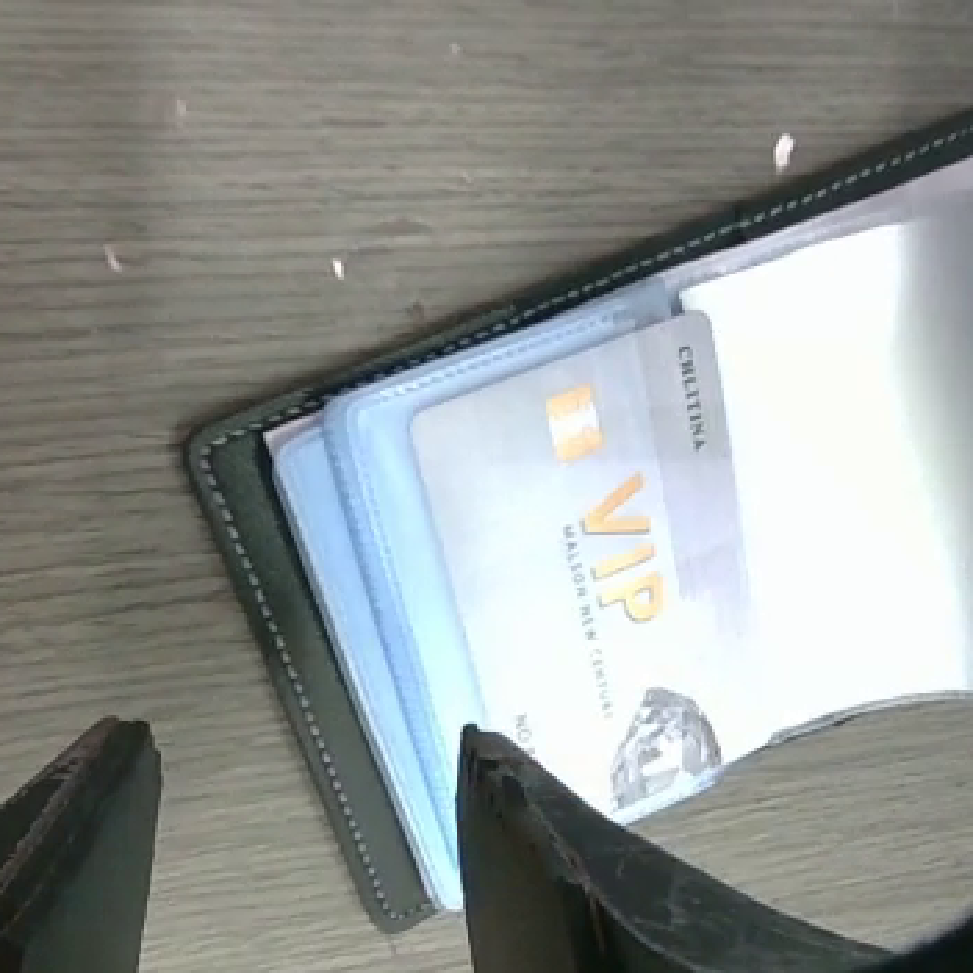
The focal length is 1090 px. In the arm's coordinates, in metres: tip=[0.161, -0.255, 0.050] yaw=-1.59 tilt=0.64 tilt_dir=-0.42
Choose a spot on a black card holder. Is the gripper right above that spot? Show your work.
Black card holder: at (228, 456)
Spot straight below the gripper: (239, 667)
Offset right in the picture ≈ -0.002 m
Offset up in the picture ≈ 0.037 m
Picture right, in the arm's axes = (cos(yaw), sin(yaw)) = (cos(-1.59), sin(-1.59)) = (-0.019, -1.000)
Picture up, in the arm's axes = (-sin(yaw), cos(yaw)) = (1.000, -0.019)
Move = offset right × picture right + offset up × picture up = -0.002 × (-0.019, -1.000) + 0.037 × (1.000, -0.019) = (0.037, 0.001) m
Target = tip + move = (0.161, -0.255) + (0.037, 0.001) = (0.198, -0.254) m
Length of the move = √(0.037² + 0.001²) = 0.037 m
Lined up (within 0.02 m)? 0.037 ≥ 0.02, so no
